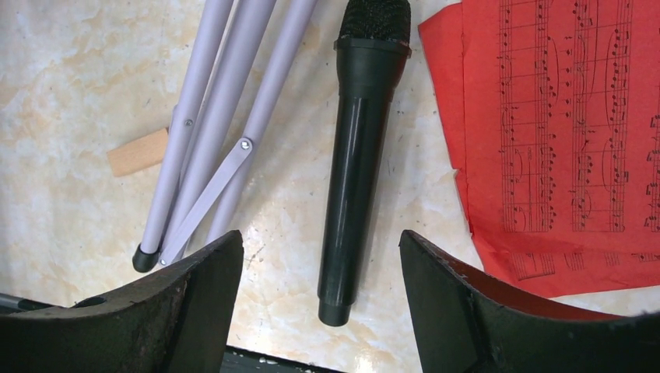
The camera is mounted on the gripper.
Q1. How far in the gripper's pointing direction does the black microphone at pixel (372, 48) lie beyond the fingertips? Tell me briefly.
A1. 11.0 cm from the fingertips.

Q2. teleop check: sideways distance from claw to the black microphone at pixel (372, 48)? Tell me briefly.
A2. About 2.9 cm to the right.

